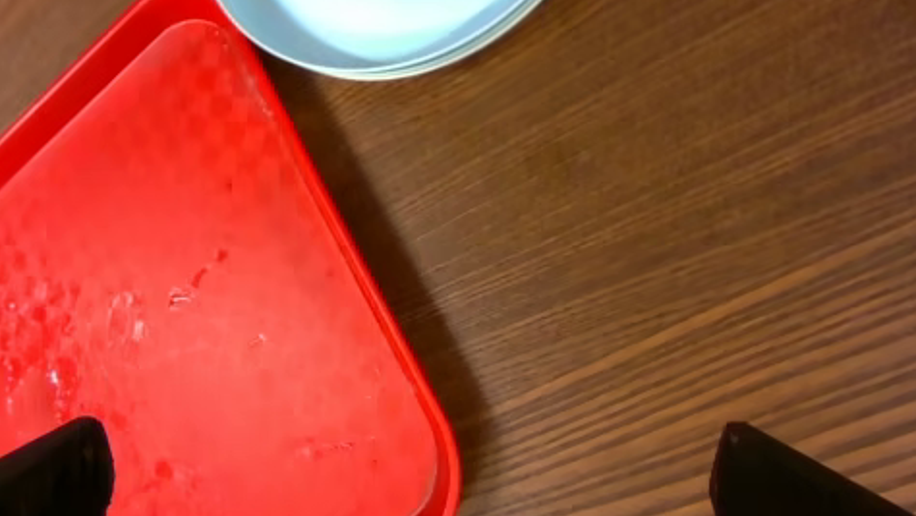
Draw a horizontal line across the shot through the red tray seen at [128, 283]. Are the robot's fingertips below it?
yes

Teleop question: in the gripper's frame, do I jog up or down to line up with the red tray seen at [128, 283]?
down

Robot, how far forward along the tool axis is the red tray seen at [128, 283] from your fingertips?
8.4 inches

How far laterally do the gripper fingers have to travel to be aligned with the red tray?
left: 5.9 inches

